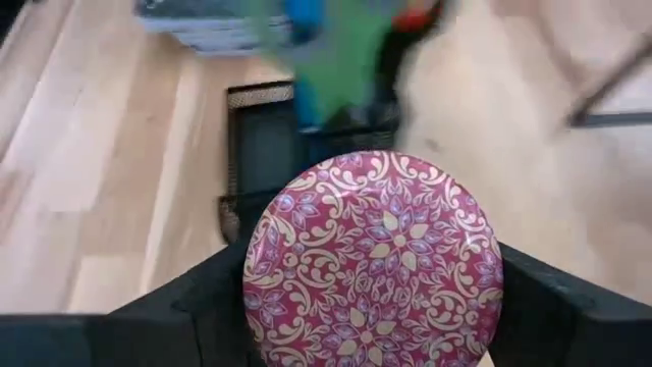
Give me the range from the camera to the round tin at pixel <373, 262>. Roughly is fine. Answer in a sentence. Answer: Seen from the camera, the round tin at pixel <373, 262> lies at a depth of 81 millimetres.
